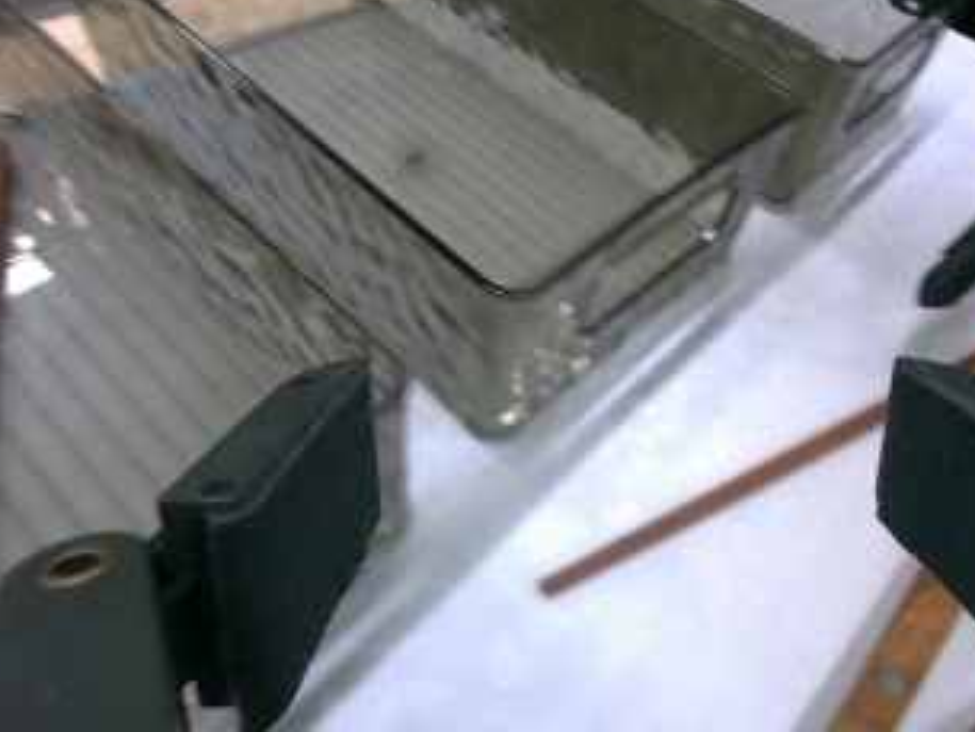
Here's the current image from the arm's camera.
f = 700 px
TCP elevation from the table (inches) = 4.5
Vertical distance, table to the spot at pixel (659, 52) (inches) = 2.5
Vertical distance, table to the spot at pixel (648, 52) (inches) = 2.4
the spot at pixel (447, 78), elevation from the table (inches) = 0.0
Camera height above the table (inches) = 8.1
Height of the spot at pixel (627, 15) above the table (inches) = 2.8
